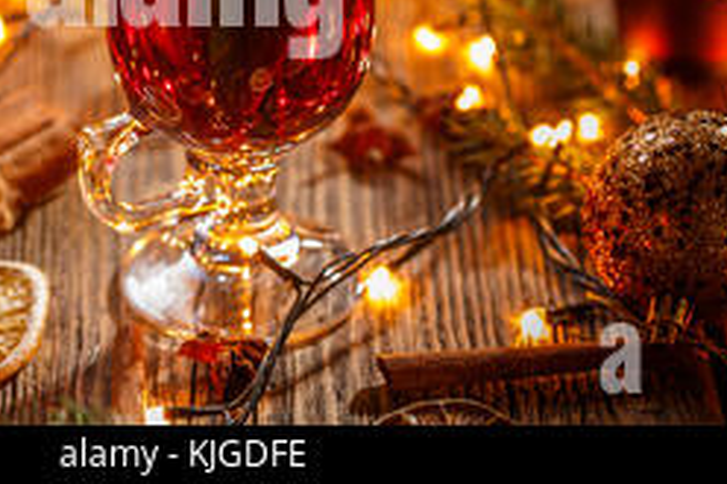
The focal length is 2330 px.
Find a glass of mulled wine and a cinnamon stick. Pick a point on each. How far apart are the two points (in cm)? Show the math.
Glass of mulled wine: pixel (227, 33), depth ≈ 57.0 cm
Cinnamon stick: pixel (508, 365), depth ≈ 59.3 cm
Difference in the image plane ≈ 11.1 cm
Depth difference = 59.3 − 57.0 = 2.3 cm
Total distance = √(difference in the image plane² + depth difference²) = √(11.1² + 2.3²) = 11.3 cm
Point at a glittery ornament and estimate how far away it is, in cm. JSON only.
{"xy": [690, 215], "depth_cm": 58.0}
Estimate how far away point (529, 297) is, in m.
0.631
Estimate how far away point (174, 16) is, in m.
0.577
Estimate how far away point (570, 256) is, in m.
0.626
